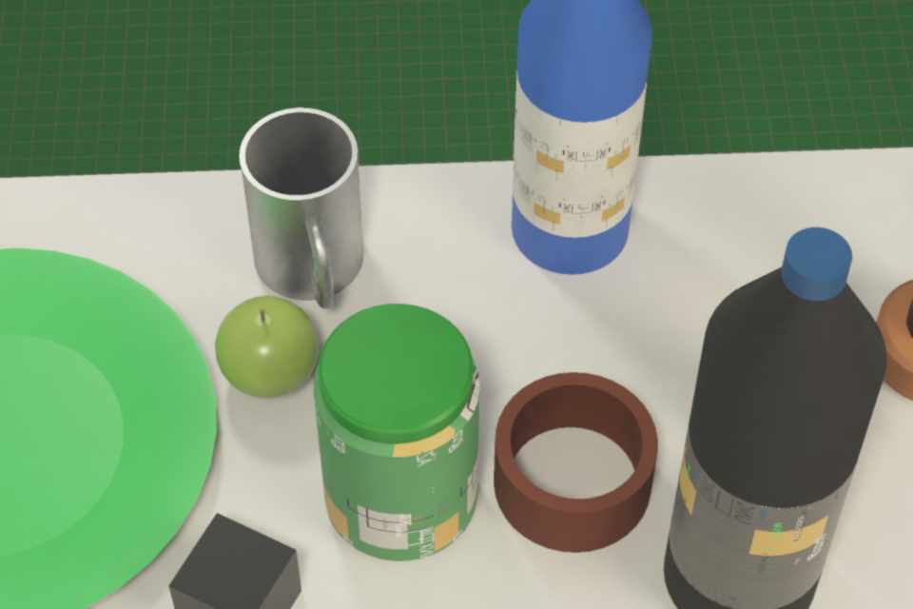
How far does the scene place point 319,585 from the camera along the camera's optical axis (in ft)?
3.844

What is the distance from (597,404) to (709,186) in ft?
0.678

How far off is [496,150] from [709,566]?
109.8 cm

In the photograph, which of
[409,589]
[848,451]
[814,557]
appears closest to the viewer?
[848,451]

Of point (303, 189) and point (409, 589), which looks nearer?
point (409, 589)

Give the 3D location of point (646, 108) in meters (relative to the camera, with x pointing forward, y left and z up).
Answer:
(2.181, -0.202, 0.210)

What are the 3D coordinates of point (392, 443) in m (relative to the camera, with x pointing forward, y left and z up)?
(1.073, 0.034, -0.073)

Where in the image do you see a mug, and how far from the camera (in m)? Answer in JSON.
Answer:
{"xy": [303, 224], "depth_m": 1.220}

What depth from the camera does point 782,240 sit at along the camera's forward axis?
51.67 inches

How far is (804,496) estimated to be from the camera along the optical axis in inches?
40.02

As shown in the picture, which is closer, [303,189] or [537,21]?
[537,21]

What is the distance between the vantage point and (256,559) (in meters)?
1.124

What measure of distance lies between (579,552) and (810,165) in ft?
1.081

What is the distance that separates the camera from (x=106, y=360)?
1.252 m

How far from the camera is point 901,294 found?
1.245 meters

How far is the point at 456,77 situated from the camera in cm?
220.5

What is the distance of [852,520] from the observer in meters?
1.196

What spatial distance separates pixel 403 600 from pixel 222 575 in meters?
0.111
